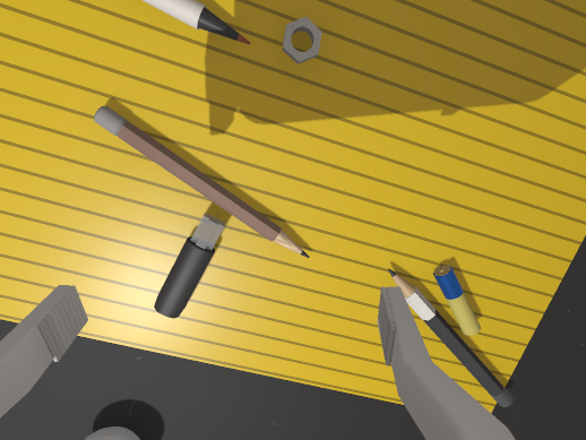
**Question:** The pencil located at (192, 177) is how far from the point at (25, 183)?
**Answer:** Around 82 millimeters, point to point.

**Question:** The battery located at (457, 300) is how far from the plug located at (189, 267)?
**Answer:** Around 145 millimeters, point to point.

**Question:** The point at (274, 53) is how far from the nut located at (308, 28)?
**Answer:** Around 19 millimeters, point to point.

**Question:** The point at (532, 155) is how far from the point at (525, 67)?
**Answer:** Around 45 millimeters, point to point.

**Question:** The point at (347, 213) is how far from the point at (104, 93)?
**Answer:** Around 131 millimeters, point to point.

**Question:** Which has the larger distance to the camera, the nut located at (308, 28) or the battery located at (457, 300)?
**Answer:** The battery sits farther back.

